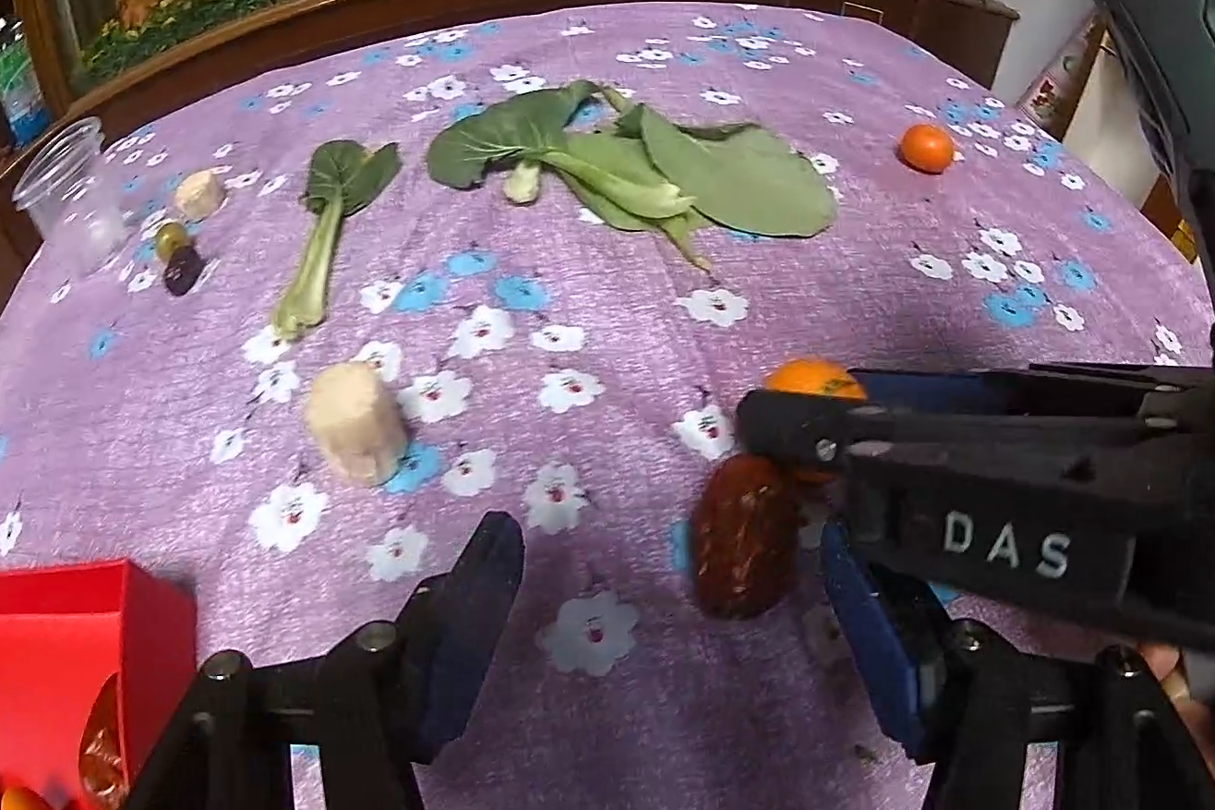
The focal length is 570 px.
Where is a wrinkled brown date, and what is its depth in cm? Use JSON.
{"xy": [744, 527], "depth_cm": 13.5}
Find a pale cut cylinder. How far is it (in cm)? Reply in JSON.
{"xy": [354, 419], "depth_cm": 13.9}
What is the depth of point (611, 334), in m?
0.202
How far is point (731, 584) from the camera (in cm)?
13.2
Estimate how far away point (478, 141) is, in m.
0.277
